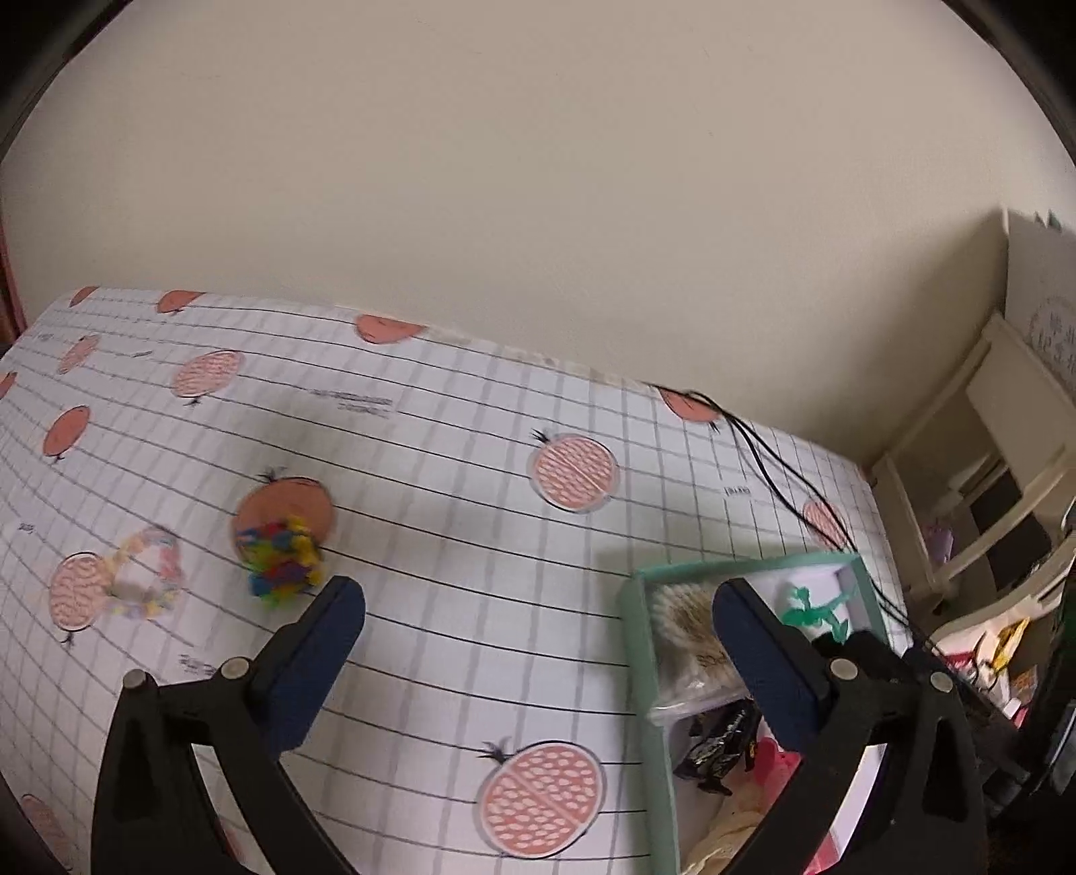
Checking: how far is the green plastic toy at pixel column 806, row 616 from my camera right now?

232mm

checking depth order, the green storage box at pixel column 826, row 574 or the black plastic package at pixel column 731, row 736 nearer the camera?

the black plastic package

